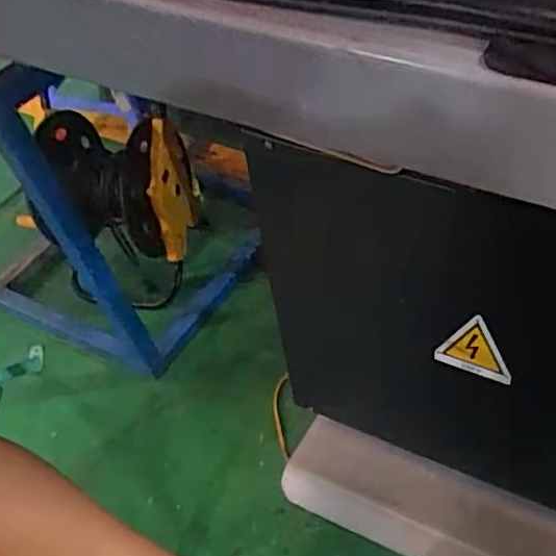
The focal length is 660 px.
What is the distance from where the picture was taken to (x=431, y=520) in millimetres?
1053

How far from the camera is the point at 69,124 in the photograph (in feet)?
5.97

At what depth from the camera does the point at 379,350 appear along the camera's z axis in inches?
34.29

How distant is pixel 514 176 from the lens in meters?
0.26

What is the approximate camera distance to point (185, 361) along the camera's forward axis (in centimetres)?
157.8

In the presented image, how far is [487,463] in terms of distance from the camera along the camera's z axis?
88.3cm

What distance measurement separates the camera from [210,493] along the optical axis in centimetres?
137.6

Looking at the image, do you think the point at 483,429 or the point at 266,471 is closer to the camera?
the point at 483,429

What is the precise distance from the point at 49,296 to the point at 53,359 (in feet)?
0.86

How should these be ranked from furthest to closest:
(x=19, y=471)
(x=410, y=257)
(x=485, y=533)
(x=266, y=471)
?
(x=266, y=471) > (x=485, y=533) > (x=410, y=257) > (x=19, y=471)

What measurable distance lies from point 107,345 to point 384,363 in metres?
0.92

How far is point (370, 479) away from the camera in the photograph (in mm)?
1115

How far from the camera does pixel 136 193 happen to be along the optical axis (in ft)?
5.82

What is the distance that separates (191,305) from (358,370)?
0.94 m

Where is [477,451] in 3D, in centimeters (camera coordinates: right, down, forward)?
(28.2, 24.6, 88.2)

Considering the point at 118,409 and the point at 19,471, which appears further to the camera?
the point at 118,409

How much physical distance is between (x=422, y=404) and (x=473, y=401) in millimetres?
83

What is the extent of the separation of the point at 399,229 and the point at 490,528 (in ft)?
1.93

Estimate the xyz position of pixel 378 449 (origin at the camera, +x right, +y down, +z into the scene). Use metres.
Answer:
(0.177, 0.303, 1.123)

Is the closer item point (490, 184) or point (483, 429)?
point (490, 184)

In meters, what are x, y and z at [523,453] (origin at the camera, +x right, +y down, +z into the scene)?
(0.332, 0.239, 0.834)

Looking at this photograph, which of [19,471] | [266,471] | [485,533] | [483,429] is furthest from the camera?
[266,471]

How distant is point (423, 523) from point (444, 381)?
35.7cm
